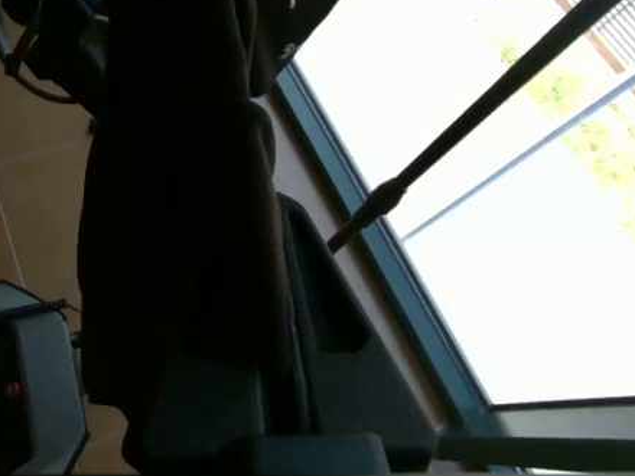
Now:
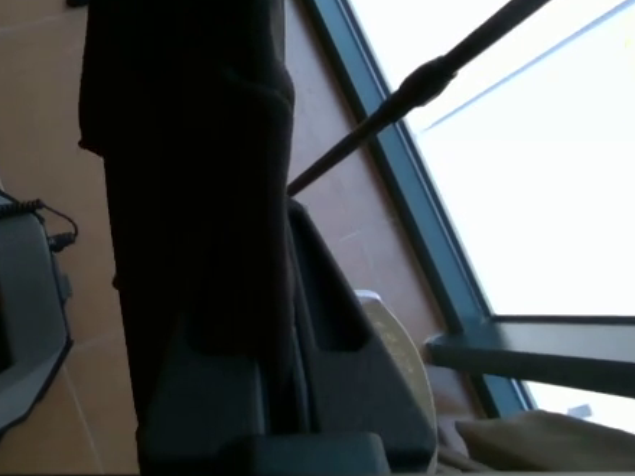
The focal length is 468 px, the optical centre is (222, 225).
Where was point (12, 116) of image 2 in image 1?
[38, 226]
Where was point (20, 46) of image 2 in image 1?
[48, 167]
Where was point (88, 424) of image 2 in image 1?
out of view
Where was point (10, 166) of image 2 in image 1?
[34, 271]
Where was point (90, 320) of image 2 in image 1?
[102, 417]
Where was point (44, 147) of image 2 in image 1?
[65, 254]
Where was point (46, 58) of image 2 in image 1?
[70, 176]
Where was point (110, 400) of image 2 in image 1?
out of view
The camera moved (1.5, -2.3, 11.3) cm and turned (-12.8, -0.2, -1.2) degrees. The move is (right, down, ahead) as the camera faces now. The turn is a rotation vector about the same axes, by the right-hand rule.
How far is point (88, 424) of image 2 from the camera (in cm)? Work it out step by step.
Same point in image 1: out of view, so can't triangulate
Depth ≈ 103.5 cm
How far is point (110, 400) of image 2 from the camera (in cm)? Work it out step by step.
Same point in image 1: out of view, so can't triangulate
Depth ≈ 104.9 cm
